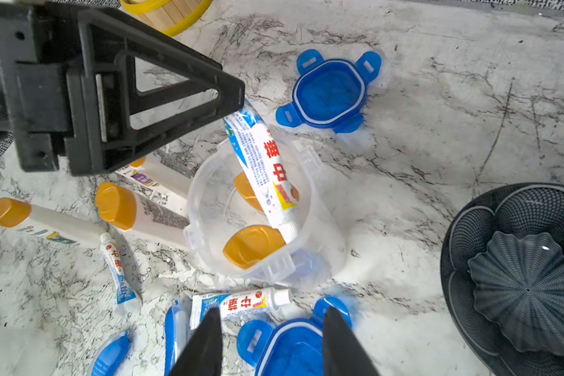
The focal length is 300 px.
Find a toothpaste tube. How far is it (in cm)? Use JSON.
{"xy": [255, 147], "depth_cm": 17.4}
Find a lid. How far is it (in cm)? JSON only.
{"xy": [7, 211], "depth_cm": 29.1}
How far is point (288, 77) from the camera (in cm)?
39.0
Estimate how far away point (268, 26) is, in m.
0.45
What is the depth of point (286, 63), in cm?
40.2
